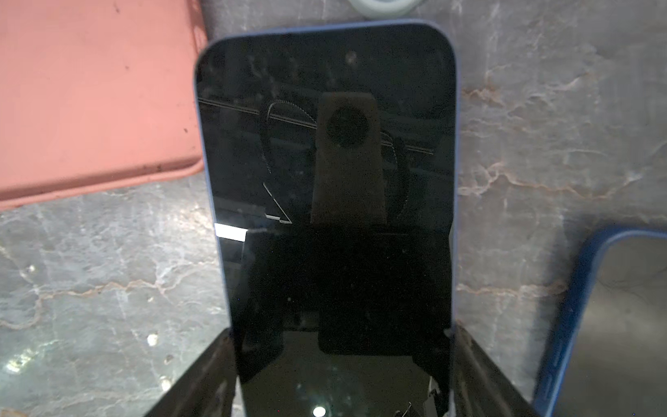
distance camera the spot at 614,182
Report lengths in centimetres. 9.3 centimetres
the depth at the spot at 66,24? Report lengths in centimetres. 9.2 centimetres
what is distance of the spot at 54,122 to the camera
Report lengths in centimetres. 10.1 centimetres
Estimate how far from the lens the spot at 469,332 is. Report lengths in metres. 0.110 metres
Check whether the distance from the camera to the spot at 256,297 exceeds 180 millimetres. no
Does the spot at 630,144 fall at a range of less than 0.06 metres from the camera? no
